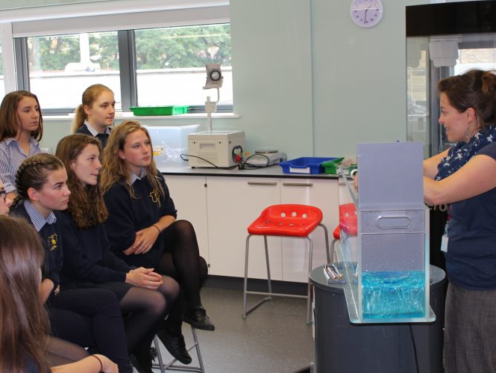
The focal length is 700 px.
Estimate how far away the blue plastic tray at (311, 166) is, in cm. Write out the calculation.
Edges: (279, 164), (336, 158)
True size ≈ 38.3 cm
Size in pixels = √((336 - 279)² + (164 - 158)²) = 57 px
Distance from the camera = focal length × true size / size in pixels = 700 × 38.3 / 57 = 470.4 cm
